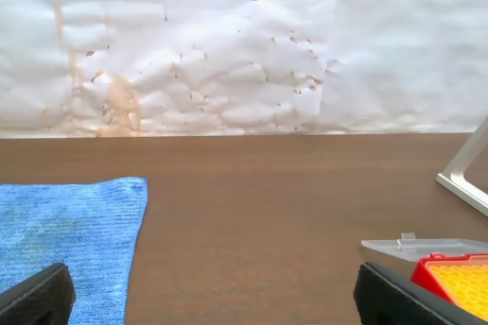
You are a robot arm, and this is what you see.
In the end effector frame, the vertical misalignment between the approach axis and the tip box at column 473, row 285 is 11.3 cm down.
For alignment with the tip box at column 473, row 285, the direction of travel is right.
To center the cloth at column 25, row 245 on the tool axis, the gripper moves 21.8 cm left and 15.6 cm down.
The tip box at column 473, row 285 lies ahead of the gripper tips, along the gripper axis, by 11.4 cm.
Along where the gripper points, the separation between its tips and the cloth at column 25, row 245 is 18.5 cm.
